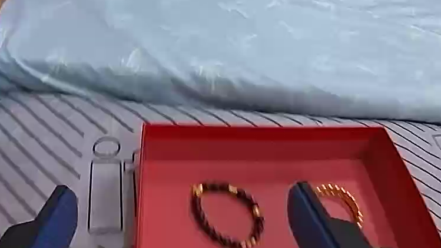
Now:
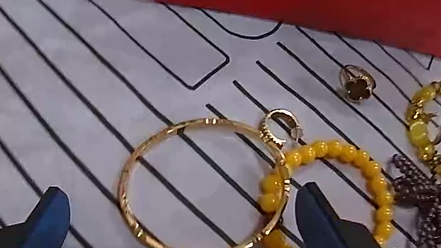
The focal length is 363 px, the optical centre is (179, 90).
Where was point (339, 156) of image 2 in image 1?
out of view
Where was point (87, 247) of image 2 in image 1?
out of view
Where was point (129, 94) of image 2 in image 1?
out of view
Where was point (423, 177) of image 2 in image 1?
out of view
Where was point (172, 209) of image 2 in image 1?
out of view
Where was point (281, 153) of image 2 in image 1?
out of view
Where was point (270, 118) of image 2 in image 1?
out of view
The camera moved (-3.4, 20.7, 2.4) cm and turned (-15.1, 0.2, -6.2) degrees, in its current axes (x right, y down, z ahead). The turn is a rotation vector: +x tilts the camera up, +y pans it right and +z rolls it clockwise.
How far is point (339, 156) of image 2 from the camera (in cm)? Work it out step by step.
Match in image 1: out of view, so can't triangulate
Depth ~ 14.6 cm
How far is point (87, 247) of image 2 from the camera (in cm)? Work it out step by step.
Match in image 1: out of view, so can't triangulate
Depth ~ 11.2 cm
